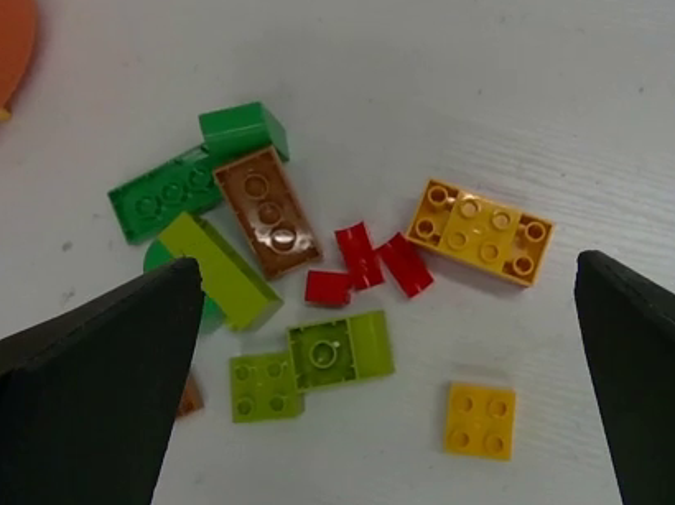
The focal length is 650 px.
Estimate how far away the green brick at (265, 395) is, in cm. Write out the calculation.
True size ≈ 3.0 cm
Edge pixels: (262, 355), (268, 419)
Size in pixels = √((268 - 262)² + (419 - 355)²) = 64 px
Depth = focal length × true size / size in pixels = 650 × 3.0 / 64 = 30.5 cm
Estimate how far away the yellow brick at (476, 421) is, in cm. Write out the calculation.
True size ≈ 3.2 cm
Edge pixels: (446, 418), (513, 425)
Size in pixels = √((513 - 446)² + (425 - 418)²) = 67 px
Depth = focal length × true size / size in pixels = 650 × 3.2 / 67 = 31.0 cm
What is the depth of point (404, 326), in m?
0.334
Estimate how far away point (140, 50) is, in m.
0.375
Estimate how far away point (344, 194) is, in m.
0.350
